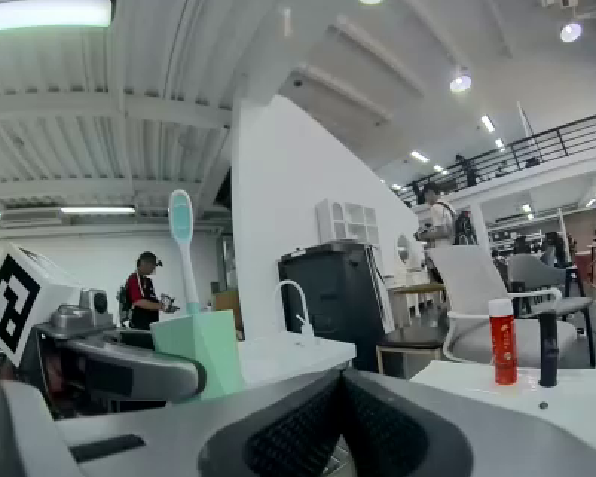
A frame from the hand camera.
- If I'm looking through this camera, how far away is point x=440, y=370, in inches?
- 19.6 in
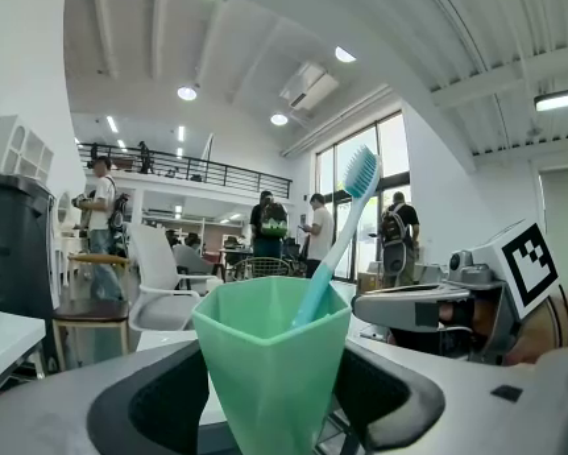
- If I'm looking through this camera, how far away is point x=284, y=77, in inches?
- 198.0 in
